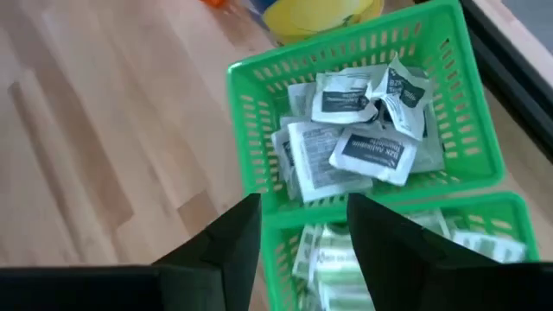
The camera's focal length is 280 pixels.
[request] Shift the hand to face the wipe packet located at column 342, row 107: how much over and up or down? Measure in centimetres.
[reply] Right by 3.1 centimetres; up by 1.9 centimetres
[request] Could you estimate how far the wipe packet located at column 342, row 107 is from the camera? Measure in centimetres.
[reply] 19.2 centimetres
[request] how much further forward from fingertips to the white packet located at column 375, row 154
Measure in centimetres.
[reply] 7.6 centimetres
